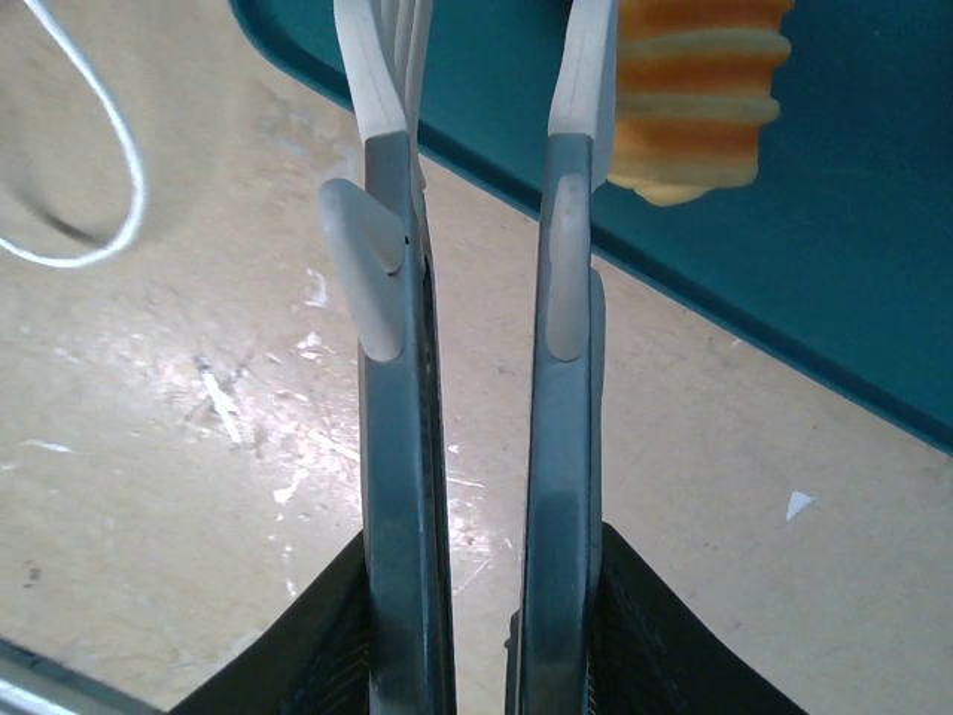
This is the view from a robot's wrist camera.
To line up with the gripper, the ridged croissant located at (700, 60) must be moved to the left in this image.
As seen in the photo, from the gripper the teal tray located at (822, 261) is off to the right.
